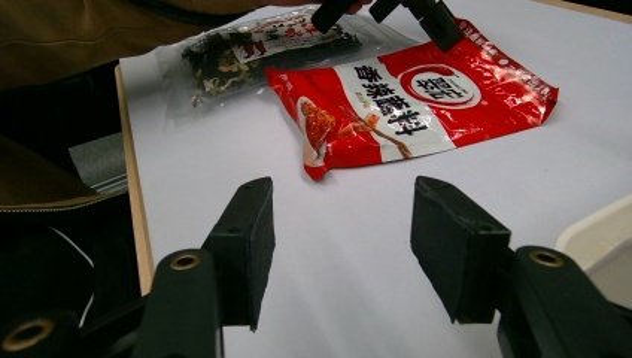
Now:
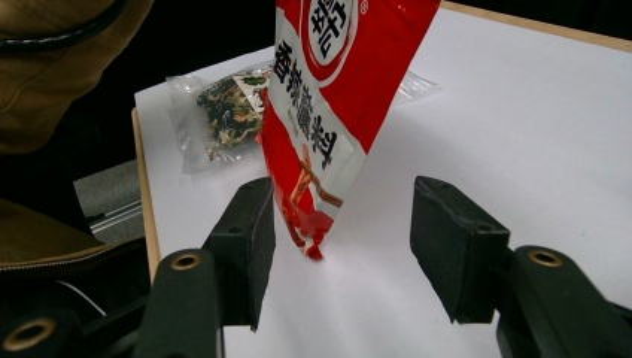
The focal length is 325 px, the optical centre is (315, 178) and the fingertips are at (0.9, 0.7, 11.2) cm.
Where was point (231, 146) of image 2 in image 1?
[215, 94]
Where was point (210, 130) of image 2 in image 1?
[195, 80]
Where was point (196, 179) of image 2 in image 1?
[179, 124]
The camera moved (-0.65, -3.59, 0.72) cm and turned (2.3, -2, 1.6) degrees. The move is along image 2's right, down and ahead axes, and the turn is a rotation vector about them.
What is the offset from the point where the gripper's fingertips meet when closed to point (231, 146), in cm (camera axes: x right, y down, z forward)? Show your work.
Match in image 1: (215, 94)
Lens distortion: small
Without the rotation = (215, 94) rotated by (-2.3, 2, -1.6) degrees = (226, 111)
Disparity in y = 111 − 146 = -35 px
Pixels from centre = 111 − 178 = -67 px
Depth = (focal length × move down − pixels from centre × move ahead) ÷ disparity = (325 × (-3.59) − (-67) × 0.72) ÷ (-35) = (-1166.75 − (-48.24)) ÷ (-35) = -1118.51 ÷ (-35) = 32.0 cm
Right of the camera = (x − centre x) × depth ÷ focal length = (231 − 315) × 32.0 ÷ 325 = -8.3 cm
Down from the camera = (y − centre y) × depth ÷ focal length = (146 − 178) × 32.0 ÷ 325 = -3.2 cm
From the fingertips = (right, down, depth) − fingertips = (-8.3, -3.2, 32.0) − (0.9, 0.7, 11.2) = (-9.2, -3.9, 20.8) cm
Between the fingers? no
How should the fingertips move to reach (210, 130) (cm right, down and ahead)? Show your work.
Match in image 1: (195, 80)
Lens distortion: small
Without the rotation = (195, 80) rotated by (-2.3, 2, -1.6) degrees = (207, 98)
Disparity in y = 98 − 130 = -32 px
Pixels from centre = 98 − 178 = -80 px
Depth = (focal length × move down − pixels from centre × move ahead) ÷ disparity = (325 × (-3.59) − (-80) × 0.72) ÷ (-32) = (-1166.75 − (-57.6)) ÷ (-32) = -1109.15 ÷ (-32) = 34.7 cm
Right of the camera = (x − centre x) × depth ÷ focal length = (210 − 315) × 34.7 ÷ 325 = -11.2 cm
Down from the camera = (y − centre y) × depth ÷ focal length = (130 − 178) × 34.7 ÷ 325 = -5.1 cm
From the fingertips = (right, down, depth) − fingertips = (-11.2, -5.1, 34.7) − (0.9, 0.7, 11.2) = (-12.1, -5.8, 23.5) cm
Between the fingers? no
